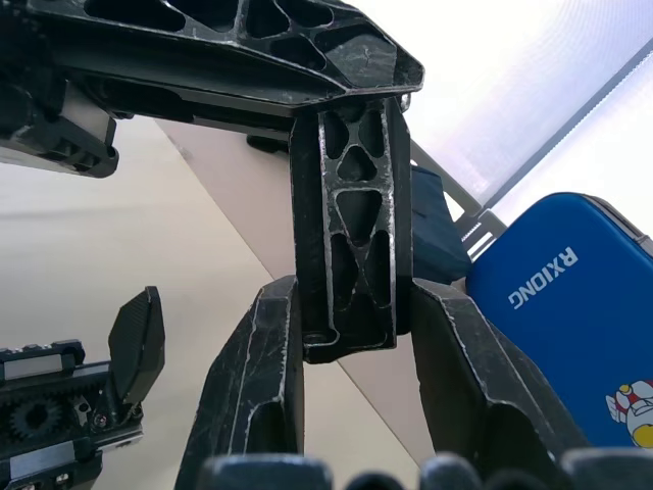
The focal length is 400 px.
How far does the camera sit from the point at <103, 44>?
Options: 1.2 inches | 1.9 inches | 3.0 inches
3.0 inches
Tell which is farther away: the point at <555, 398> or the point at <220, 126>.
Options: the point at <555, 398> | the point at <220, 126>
the point at <220, 126>
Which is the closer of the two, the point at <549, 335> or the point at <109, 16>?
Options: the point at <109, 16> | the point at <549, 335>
the point at <109, 16>
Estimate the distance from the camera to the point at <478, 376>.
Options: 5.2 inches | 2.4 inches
2.4 inches
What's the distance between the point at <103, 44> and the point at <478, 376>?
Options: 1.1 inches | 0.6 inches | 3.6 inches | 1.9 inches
3.6 inches
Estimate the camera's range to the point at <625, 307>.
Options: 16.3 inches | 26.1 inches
16.3 inches
